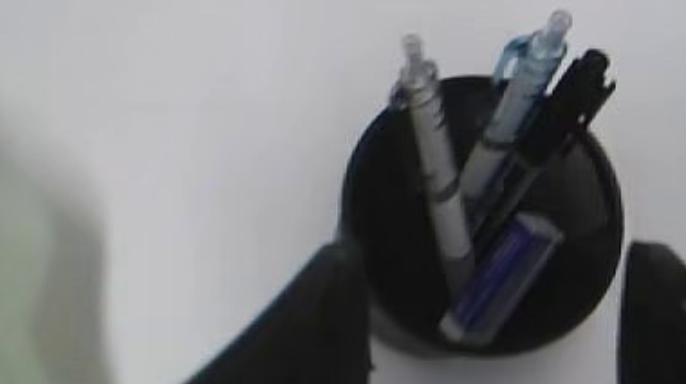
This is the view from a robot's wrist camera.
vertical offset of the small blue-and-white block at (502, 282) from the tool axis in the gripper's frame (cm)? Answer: down 7.3 cm
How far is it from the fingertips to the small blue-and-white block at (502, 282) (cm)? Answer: roughly 13.1 cm
